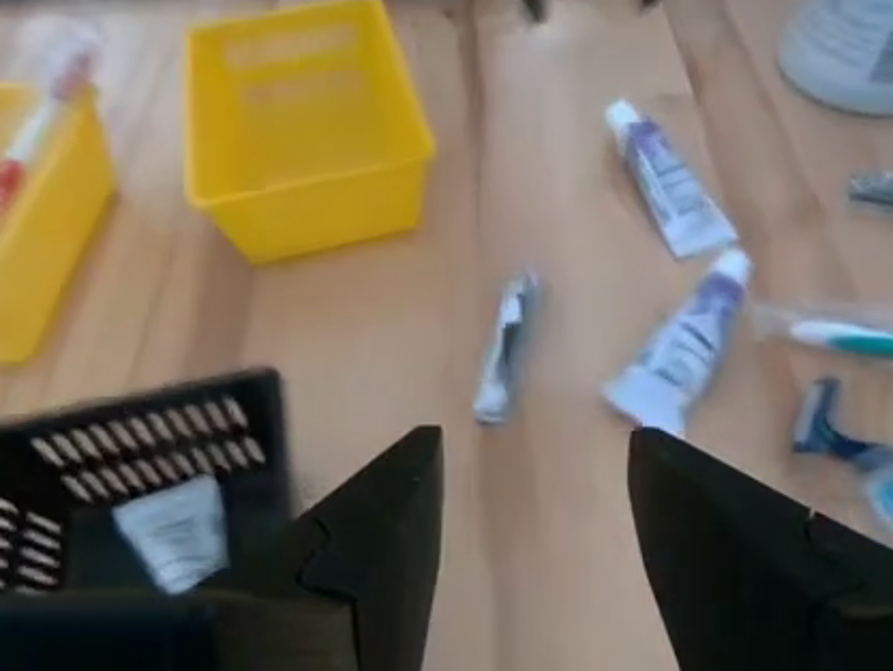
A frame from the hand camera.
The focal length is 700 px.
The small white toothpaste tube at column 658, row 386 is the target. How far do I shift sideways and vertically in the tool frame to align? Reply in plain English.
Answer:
The sideways and vertical offset from the gripper's axis to the small white toothpaste tube at column 658, row 386 is 2.6 inches to the right and 2.4 inches down.
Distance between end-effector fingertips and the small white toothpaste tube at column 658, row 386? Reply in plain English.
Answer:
The gap between the jaw tips and the small white toothpaste tube at column 658, row 386 is about 7.7 inches.
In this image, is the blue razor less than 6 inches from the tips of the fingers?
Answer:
No.
